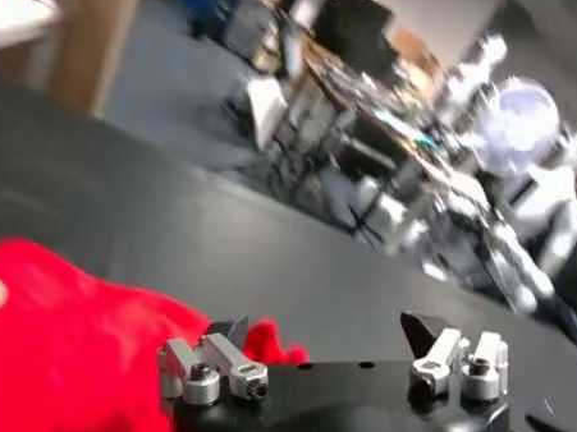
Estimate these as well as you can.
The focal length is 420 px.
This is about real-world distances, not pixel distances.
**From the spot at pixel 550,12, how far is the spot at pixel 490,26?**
2.7 feet

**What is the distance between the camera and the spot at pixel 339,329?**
1.5 feet

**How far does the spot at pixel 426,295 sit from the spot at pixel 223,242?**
1.1 feet

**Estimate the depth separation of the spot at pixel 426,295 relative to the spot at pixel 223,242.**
0.5 feet

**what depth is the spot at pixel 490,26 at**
21.1 feet

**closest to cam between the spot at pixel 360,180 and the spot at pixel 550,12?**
the spot at pixel 360,180

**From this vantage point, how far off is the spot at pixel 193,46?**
16.4 feet

